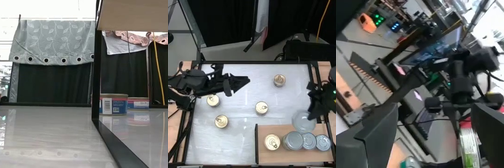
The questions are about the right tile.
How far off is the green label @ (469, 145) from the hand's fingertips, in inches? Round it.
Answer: 11
